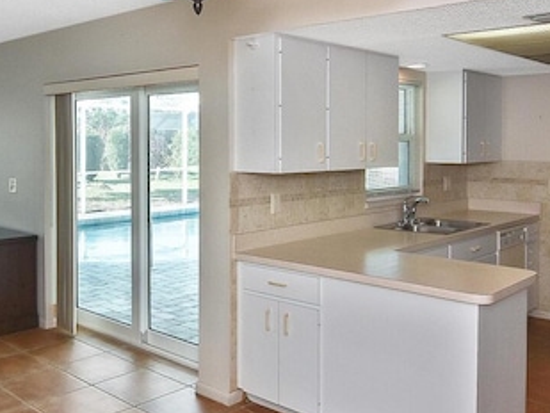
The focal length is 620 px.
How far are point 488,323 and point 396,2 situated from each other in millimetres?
1463

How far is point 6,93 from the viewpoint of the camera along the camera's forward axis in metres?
5.11

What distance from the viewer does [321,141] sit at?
12.1 feet

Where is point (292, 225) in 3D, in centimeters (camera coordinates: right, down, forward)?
(10, 11, 399)

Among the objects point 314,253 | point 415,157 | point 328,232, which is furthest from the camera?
point 415,157

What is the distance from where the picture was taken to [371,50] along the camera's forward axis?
4.00 meters

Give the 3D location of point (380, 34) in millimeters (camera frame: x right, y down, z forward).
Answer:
(557, -932, 3386)

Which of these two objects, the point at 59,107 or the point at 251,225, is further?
the point at 59,107

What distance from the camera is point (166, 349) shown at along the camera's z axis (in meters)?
4.34

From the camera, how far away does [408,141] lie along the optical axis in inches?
211

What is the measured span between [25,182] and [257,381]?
2.70m

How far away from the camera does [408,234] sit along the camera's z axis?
4.41 metres

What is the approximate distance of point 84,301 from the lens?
4.92 meters

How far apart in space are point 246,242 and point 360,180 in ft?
4.19

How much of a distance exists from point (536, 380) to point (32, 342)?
344cm

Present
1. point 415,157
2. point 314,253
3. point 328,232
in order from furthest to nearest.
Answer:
point 415,157, point 328,232, point 314,253

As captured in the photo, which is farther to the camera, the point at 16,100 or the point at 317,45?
the point at 16,100

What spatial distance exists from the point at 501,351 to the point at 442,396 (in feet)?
1.16

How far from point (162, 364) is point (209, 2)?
239 centimetres

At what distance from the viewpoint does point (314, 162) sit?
3654 mm

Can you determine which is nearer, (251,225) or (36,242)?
(251,225)

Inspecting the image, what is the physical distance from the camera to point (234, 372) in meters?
3.66

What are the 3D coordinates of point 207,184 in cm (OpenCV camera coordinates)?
(-41, -13, 366)
